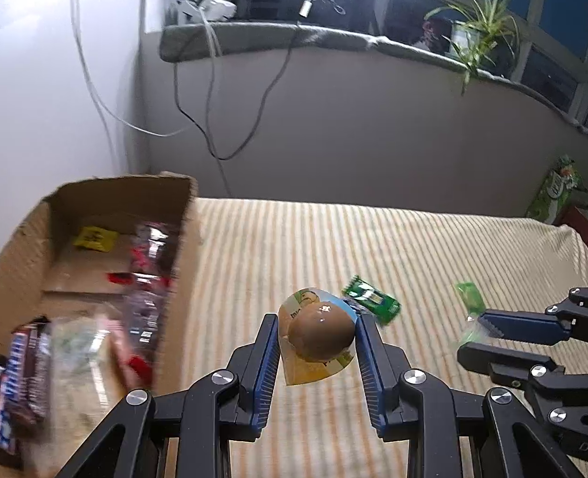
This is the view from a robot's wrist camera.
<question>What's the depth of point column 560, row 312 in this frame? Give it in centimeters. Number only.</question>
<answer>10.6</answer>
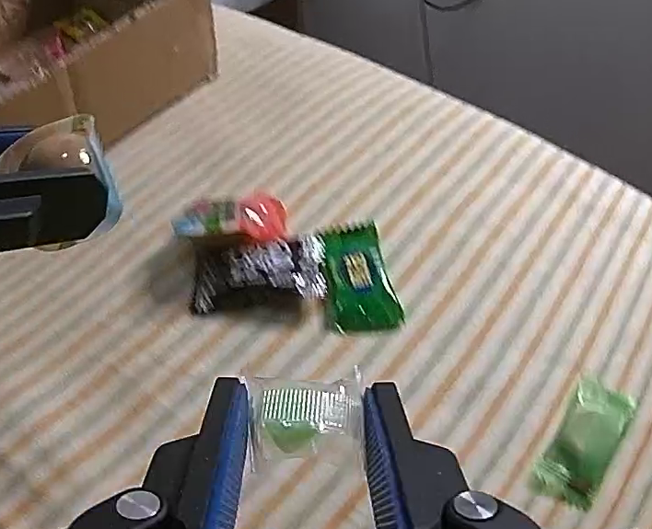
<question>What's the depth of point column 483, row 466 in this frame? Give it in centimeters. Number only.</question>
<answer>17.5</answer>
